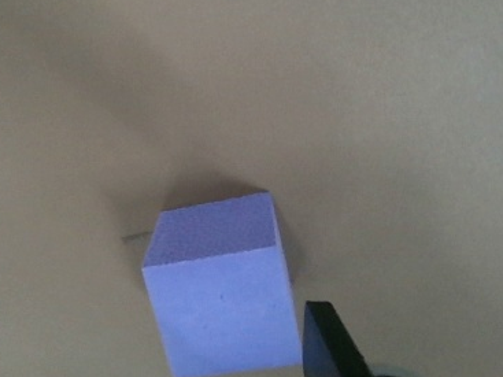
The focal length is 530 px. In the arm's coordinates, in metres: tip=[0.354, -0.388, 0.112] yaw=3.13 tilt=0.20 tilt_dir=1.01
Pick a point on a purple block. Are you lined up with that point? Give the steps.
Purple block: at (219, 285)
Going straight down, the gripper lands at: (186, 188)
Error right in the picture: about 0.020 m
Error up in the picture: about -0.018 m
Picture right, in the arm's axes = (cos(yaw), sin(yaw)) = (cos(3.13), sin(3.13)) = (-1.000, 0.012)
Picture up, in the arm's axes = (-sin(yaw), cos(yaw)) = (-0.012, -1.000)
Move = error right * picture right + error up * picture up = 0.020 * (-1.000, 0.012) + (-0.018) * (-0.012, -1.000) = (-0.020, 0.018) m
New position = tip + move = (0.354, -0.388) + (-0.020, 0.018) = (0.334, -0.370) m
Length of the move = sqrt((-0.020)^2 + 0.018^2) = 0.027 m
Lined up (within 0.02 m)? 0.027 >= 0.02, so no
